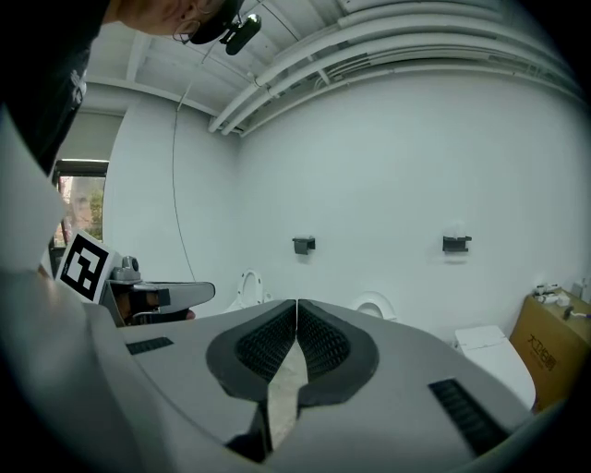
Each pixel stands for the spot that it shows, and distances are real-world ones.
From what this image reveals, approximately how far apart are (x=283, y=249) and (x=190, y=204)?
1.18 meters

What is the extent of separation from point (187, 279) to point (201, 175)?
1224 millimetres

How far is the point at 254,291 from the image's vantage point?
119.6 cm

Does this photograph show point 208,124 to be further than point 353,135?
Yes

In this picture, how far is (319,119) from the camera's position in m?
1.08

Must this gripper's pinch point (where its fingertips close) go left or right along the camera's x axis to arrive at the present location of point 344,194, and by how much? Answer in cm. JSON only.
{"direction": "right", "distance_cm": 37.3}

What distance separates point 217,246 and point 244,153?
1285mm

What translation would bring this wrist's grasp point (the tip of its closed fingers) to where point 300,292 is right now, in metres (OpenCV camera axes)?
(0.041, 0.526, 1.193)

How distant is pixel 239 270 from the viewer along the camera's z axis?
1.82 metres

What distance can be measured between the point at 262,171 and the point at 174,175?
3.313 ft

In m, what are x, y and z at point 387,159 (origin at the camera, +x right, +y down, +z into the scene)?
(0.638, -0.519, 0.825)

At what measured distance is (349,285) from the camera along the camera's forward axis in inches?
40.74

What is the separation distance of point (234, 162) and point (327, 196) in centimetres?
149.5

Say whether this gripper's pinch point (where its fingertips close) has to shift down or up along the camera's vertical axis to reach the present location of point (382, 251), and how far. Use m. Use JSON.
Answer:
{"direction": "down", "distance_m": 0.080}

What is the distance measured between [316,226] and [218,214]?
1.25 metres

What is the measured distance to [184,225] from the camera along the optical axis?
1.30 meters

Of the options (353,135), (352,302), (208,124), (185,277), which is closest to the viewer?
(352,302)

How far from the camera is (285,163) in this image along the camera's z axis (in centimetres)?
132.4

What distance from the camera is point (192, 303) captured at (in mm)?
121

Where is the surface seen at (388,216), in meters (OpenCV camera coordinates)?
(0.625, -0.111, 0.861)

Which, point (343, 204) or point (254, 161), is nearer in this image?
point (343, 204)

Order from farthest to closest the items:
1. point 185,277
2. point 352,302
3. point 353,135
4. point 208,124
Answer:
point 208,124
point 185,277
point 353,135
point 352,302

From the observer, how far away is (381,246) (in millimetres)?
894

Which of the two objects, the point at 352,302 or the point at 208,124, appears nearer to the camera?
the point at 352,302

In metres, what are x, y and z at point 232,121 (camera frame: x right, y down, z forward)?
(-0.782, -1.344, 1.341)

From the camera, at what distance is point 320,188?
1.13 m

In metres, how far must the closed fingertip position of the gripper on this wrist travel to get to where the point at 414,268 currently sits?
1.06
